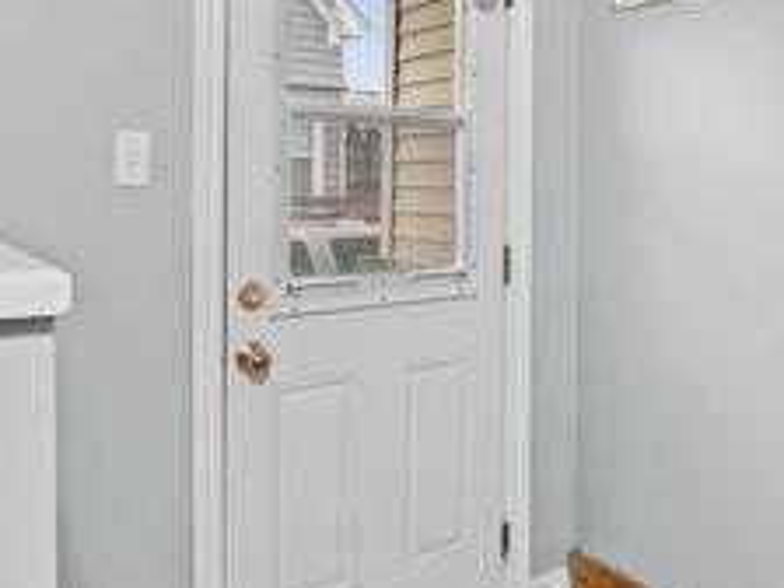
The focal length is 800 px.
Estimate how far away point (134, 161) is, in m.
1.696
